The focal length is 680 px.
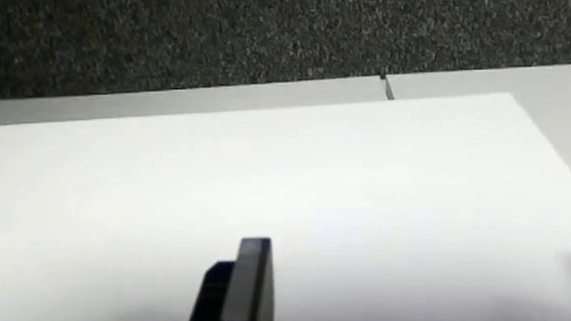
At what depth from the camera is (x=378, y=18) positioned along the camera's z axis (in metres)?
0.973

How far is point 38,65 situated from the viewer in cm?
101.6

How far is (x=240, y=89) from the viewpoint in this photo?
2.833 ft

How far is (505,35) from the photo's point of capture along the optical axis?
0.979m

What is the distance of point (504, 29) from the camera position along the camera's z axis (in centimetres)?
97.6

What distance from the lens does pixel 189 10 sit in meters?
0.976

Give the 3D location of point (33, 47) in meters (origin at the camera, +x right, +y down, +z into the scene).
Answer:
(-0.361, -0.163, 1.006)

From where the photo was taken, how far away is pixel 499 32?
0.977 metres

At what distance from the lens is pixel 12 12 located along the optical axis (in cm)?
98.3

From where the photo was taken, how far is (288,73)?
3.318 feet
